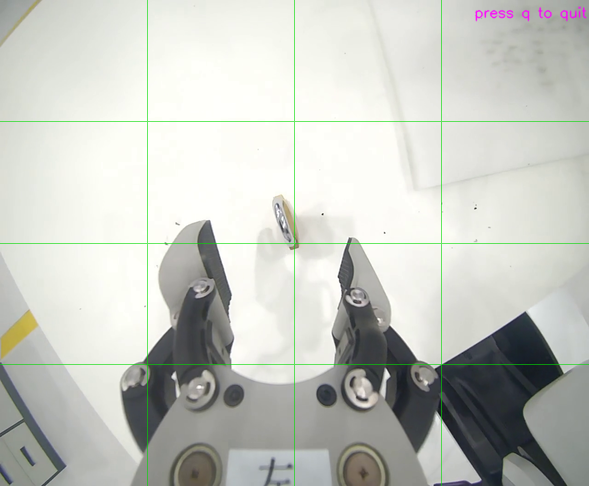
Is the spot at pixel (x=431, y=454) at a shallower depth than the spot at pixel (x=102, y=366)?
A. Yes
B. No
B

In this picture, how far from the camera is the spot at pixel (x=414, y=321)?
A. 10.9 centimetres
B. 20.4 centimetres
B

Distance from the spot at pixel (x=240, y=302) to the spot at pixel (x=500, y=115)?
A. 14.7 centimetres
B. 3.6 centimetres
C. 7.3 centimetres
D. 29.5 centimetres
D

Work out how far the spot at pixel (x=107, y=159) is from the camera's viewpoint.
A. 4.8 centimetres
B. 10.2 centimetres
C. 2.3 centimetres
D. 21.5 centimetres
D

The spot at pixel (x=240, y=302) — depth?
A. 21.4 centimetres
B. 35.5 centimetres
A

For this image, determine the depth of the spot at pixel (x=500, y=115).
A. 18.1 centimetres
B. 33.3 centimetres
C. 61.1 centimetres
A

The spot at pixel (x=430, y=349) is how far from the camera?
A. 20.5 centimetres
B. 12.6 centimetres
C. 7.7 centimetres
A

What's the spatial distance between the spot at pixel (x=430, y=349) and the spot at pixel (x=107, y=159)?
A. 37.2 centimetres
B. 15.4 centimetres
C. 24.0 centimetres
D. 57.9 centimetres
A

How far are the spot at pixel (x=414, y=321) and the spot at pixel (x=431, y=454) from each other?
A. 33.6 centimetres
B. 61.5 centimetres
B

